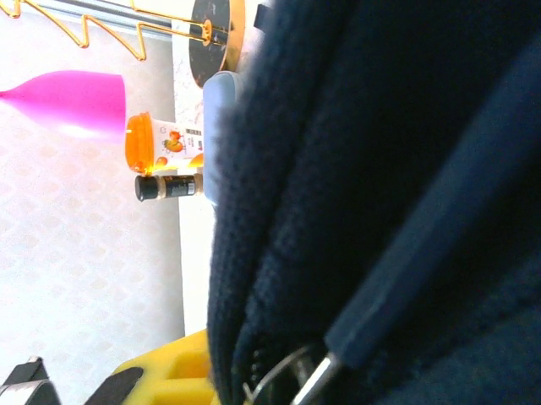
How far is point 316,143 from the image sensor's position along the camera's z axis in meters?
0.046

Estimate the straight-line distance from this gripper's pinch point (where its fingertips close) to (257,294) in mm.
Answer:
44

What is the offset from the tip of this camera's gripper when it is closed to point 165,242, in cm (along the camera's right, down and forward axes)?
(-23.7, 4.8, 65.4)

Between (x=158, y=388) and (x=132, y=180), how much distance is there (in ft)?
2.314

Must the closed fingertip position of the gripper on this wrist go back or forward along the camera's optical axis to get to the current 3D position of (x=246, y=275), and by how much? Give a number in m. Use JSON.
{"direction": "back", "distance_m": 0.039}

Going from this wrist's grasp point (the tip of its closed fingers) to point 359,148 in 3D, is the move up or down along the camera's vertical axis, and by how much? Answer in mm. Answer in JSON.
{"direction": "up", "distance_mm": 44}

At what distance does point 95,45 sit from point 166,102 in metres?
0.167

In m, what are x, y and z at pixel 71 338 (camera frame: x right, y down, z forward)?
(-0.394, 0.265, 0.652)

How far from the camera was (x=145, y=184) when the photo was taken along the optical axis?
0.517 metres

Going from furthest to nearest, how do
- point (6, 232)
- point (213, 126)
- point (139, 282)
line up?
point (139, 282)
point (6, 232)
point (213, 126)

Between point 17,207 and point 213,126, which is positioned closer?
point 213,126

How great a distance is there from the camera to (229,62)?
1.436 ft

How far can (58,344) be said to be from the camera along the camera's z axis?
0.640 meters

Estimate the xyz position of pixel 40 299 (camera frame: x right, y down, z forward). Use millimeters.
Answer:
(-434, 179, 621)

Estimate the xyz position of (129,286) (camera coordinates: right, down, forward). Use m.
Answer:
(-0.302, 0.174, 0.710)

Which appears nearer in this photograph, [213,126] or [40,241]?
[213,126]

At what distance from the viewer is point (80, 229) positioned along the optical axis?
653mm

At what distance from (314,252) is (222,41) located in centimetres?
44.8

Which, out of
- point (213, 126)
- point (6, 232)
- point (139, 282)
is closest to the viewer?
point (213, 126)

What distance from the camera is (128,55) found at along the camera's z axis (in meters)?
0.691

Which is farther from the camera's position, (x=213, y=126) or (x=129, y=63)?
(x=129, y=63)

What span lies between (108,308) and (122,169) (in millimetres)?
292

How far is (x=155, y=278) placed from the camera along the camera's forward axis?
2.428 ft

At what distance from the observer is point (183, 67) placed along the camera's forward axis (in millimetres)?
623

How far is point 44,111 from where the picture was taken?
0.357m

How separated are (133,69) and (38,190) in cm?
30.7

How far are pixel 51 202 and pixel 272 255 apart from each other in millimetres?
707
